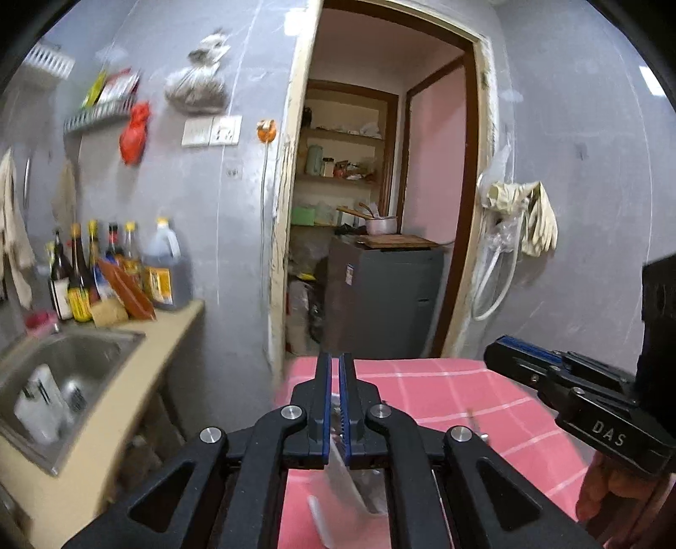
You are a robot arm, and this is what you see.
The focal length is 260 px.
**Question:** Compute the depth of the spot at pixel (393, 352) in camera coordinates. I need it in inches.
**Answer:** Depth: 55.4 inches.

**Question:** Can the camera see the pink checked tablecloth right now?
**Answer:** Yes.

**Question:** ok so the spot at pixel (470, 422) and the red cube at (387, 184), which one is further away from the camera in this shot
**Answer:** The camera can't see the red cube from here.

